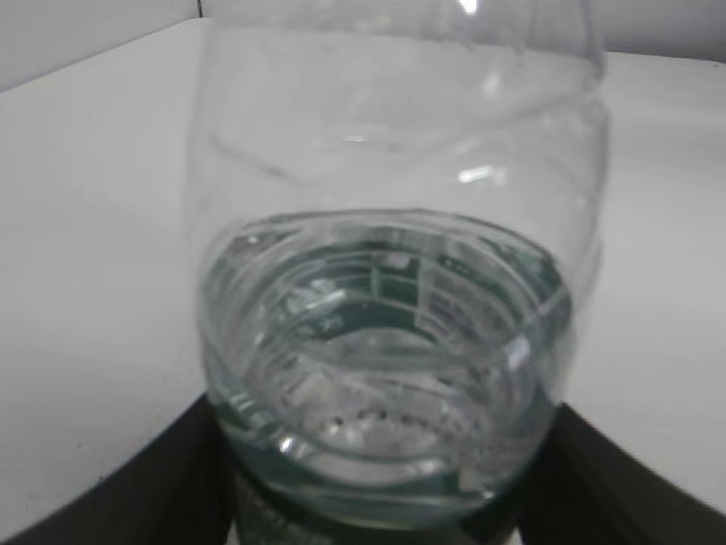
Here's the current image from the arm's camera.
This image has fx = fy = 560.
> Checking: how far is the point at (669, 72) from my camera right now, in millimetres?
511 millimetres
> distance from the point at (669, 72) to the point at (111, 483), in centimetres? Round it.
57 centimetres
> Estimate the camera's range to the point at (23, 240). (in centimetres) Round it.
26 centimetres
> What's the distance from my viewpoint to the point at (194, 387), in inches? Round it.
8 inches
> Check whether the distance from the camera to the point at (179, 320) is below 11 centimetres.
no
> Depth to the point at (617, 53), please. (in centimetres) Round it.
56 centimetres
